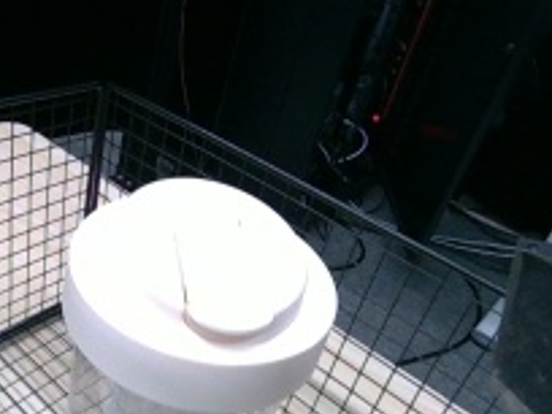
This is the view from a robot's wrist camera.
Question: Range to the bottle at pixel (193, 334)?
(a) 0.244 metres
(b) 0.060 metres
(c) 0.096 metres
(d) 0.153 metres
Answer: d

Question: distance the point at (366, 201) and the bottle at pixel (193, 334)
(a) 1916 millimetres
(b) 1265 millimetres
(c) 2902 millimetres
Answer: a

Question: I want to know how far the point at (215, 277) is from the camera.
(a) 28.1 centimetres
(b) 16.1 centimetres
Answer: b

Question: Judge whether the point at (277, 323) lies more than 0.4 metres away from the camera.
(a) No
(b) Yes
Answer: a

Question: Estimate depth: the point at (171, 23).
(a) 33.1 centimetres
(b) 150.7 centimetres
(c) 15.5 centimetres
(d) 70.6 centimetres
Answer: b

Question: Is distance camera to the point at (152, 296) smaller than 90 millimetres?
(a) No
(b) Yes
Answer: a

